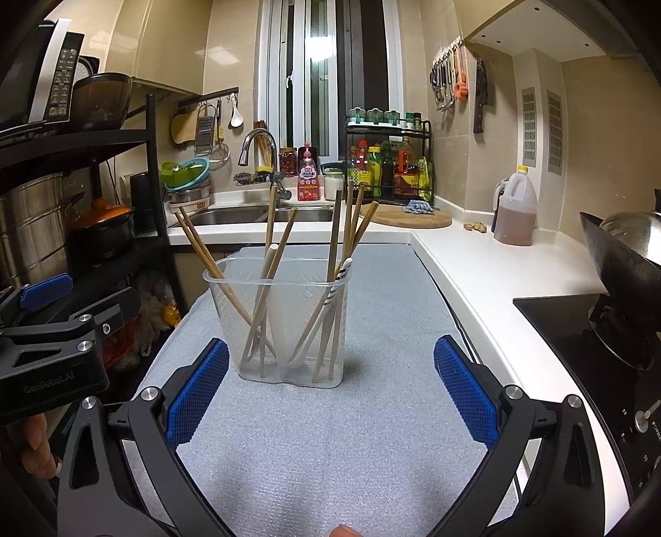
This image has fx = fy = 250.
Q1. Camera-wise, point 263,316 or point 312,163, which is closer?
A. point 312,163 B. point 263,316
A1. B. point 263,316

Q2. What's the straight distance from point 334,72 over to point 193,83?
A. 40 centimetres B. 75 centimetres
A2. B. 75 centimetres

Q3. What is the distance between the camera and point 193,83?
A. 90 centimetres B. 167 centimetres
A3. A. 90 centimetres

